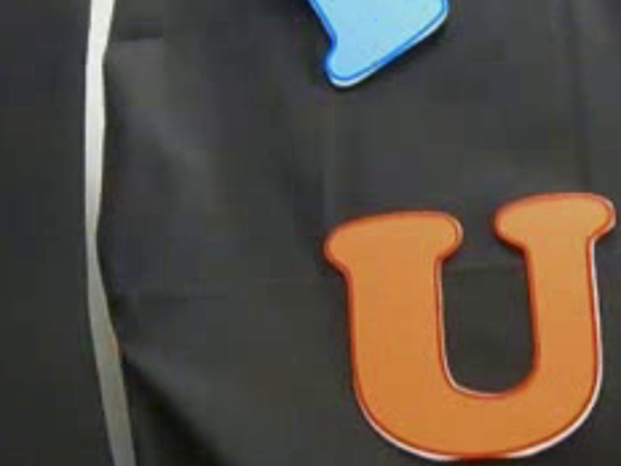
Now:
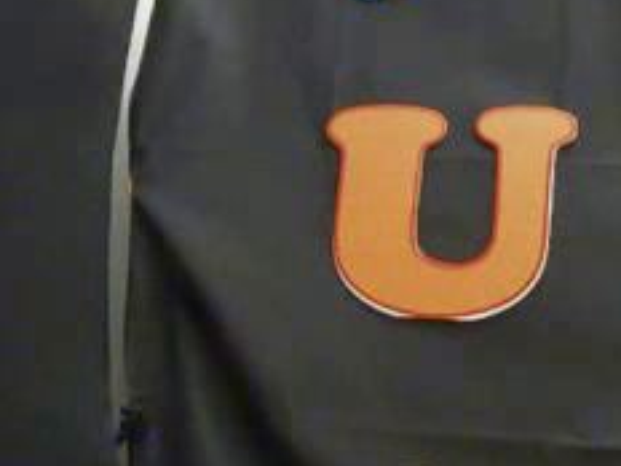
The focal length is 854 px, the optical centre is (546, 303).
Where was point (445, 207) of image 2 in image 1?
[476, 327]
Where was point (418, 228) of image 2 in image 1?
[449, 356]
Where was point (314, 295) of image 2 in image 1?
[344, 448]
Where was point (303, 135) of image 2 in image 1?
[300, 261]
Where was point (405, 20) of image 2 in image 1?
[394, 107]
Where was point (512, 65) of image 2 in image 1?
[526, 145]
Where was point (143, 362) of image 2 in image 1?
out of view
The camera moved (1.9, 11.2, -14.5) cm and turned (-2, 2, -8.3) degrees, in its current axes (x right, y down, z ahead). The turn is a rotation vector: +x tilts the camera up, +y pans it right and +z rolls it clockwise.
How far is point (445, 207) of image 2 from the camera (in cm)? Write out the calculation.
In image 1: (476, 327)
Lens distortion: too large to triangulate
Estimated depth: about 102.5 cm
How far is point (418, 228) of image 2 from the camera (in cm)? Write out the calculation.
In image 1: (449, 356)
Lens distortion: too large to triangulate
Estimated depth: about 102.6 cm
